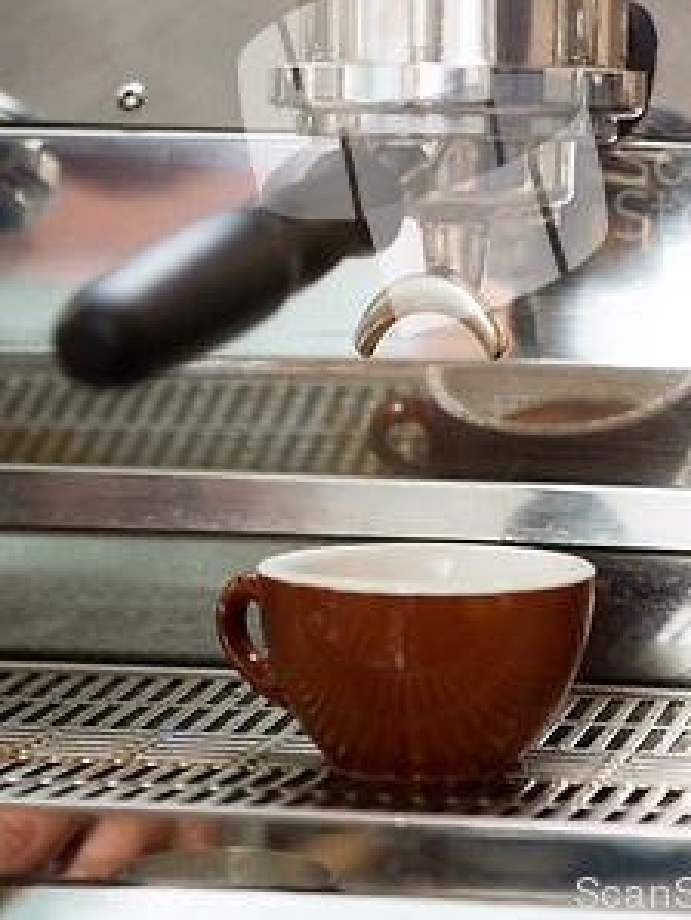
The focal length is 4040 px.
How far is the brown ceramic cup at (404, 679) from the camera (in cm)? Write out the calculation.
Edges: (215, 627), (592, 627)
Real span ~ 10.0 cm
Span in the image = 592 - 215 = 377 px
Distance from the camera = focal length * real span / span in the image = 4040 * 10.0 / 377 = 107.2 cm
